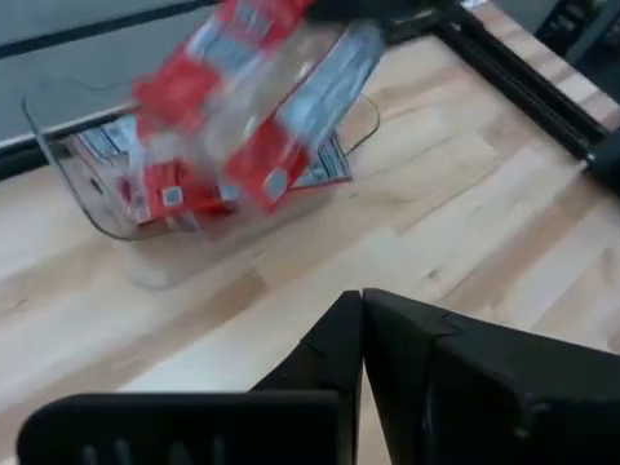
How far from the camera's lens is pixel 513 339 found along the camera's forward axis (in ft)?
0.20

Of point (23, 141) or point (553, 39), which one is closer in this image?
point (23, 141)

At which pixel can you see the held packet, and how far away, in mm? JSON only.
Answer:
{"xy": [253, 89], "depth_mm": 259}

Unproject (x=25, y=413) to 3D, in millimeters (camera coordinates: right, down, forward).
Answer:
(-200, 128, 296)

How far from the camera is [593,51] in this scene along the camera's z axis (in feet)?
7.45

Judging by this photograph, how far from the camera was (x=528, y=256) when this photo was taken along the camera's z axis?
0.47m

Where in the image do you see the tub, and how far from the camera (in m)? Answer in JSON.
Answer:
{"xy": [85, 175], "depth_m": 0.399}

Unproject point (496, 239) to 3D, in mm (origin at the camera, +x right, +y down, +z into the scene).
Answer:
(213, 8, 469)

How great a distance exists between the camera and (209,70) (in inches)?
10.22

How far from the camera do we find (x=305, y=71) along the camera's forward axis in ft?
0.88

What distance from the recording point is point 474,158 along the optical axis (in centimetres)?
53.6

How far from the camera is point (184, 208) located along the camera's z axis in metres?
0.31

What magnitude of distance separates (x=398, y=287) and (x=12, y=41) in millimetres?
1764

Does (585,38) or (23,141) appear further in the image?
(585,38)

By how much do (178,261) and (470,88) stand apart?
1.614 ft

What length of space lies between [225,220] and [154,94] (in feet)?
0.56

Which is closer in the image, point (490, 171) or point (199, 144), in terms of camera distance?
point (199, 144)

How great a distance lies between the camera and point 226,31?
0.27 m

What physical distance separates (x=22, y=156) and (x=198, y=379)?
263 millimetres
